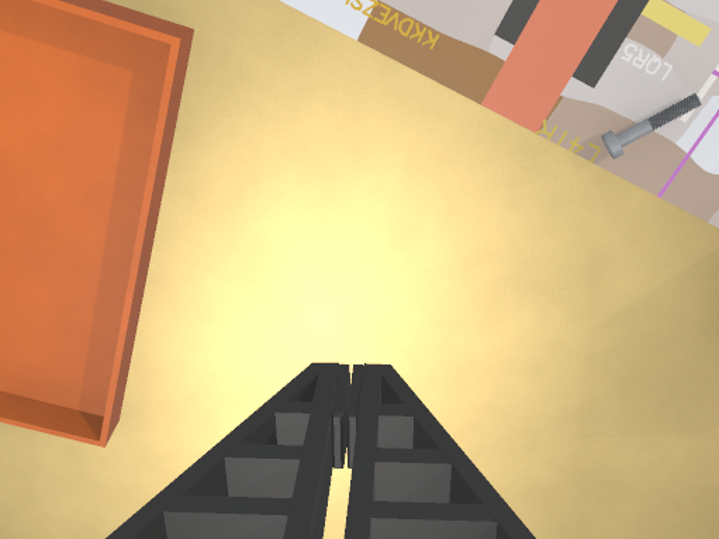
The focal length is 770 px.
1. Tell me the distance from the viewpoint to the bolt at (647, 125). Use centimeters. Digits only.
25.6
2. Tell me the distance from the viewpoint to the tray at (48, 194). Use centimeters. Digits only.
28.3
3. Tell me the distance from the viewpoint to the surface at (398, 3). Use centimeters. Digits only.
24.9
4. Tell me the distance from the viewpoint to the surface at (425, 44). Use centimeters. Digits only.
25.5
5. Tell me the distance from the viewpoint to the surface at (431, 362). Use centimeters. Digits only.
31.1
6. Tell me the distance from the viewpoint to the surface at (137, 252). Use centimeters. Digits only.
27.5
